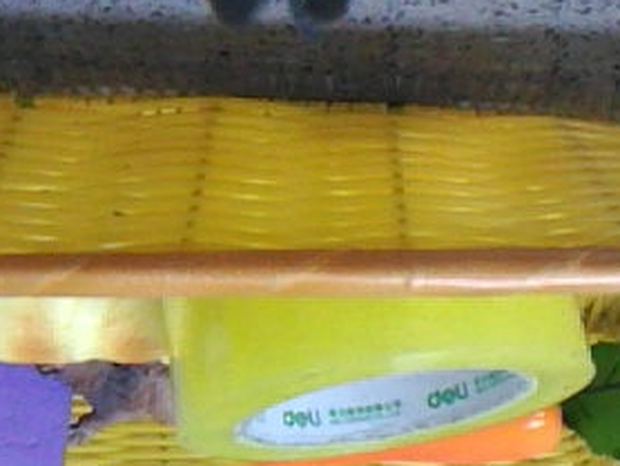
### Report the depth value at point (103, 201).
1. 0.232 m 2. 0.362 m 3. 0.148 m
1

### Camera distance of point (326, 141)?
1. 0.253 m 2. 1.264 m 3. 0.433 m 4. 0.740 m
1

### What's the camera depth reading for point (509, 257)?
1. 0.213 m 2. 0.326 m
1

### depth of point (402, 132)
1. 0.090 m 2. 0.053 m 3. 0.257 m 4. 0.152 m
3

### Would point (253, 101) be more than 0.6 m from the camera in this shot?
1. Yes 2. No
2

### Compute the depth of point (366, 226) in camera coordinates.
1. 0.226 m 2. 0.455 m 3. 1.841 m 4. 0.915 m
1

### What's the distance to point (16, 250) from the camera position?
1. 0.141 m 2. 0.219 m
2

